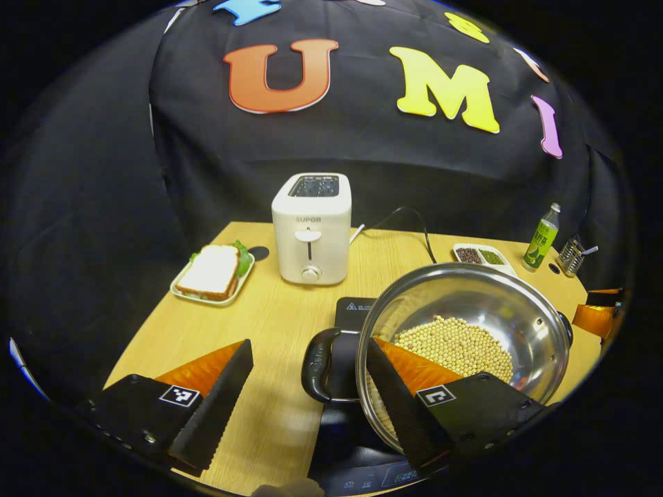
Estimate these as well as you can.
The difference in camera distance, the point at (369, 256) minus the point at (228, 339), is 19.8 centimeters.
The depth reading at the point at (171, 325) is 26.7 centimeters.
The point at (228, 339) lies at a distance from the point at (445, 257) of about 48.2 centimeters.
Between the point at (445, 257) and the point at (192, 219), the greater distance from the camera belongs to the point at (192, 219).
